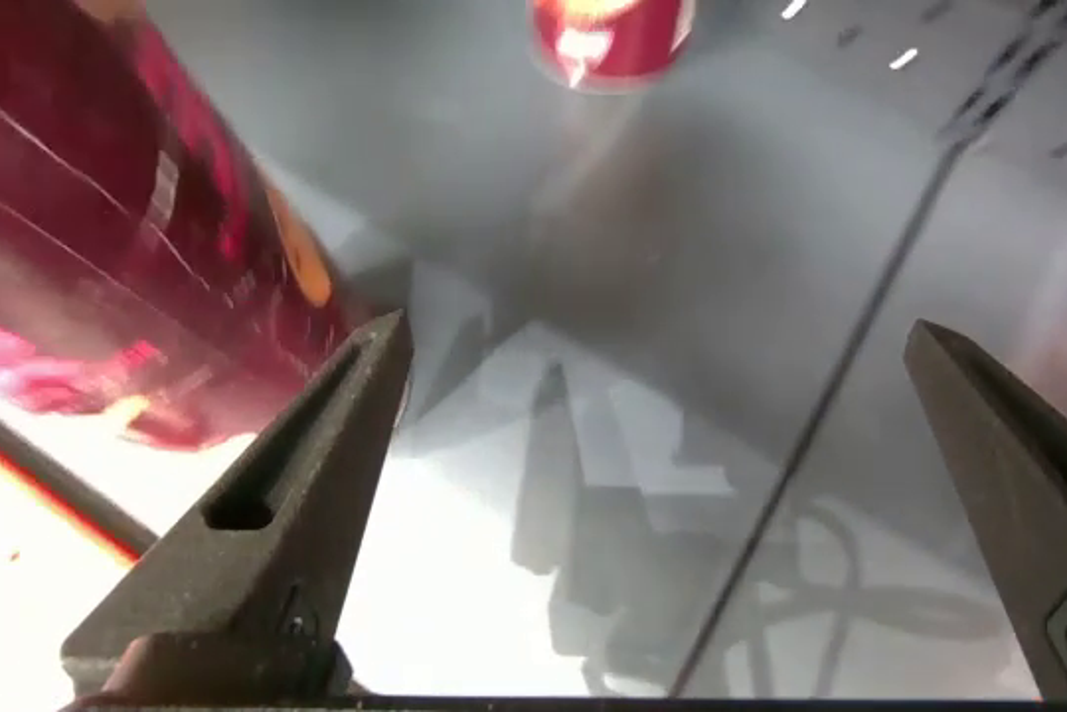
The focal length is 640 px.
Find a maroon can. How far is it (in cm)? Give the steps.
Position in the image: (609, 40)
Endpoints: (538, 45), (682, 45)
Apparent size = 682 − 538 = 144 px
Physical size ≈ 6.3 cm
Depth = focal length × physical size ÷ apparent size = 640 × 6.3 ÷ 144 = 28.0 cm
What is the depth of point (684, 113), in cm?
28.7
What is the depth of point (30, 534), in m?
0.202
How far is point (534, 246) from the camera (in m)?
0.262
